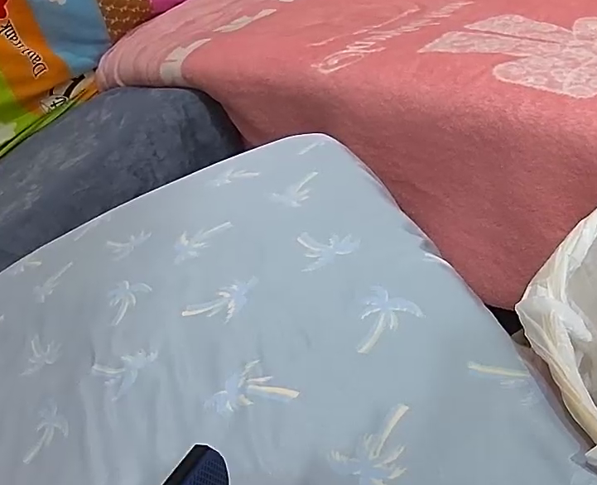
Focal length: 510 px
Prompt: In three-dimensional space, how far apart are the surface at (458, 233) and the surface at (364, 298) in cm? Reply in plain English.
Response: Estimated: 22.5 centimeters.

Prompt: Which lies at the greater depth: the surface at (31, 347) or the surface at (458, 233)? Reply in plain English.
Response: The surface at (458, 233), by depth.

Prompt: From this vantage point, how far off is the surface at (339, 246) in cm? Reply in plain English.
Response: About 37.0 centimeters.

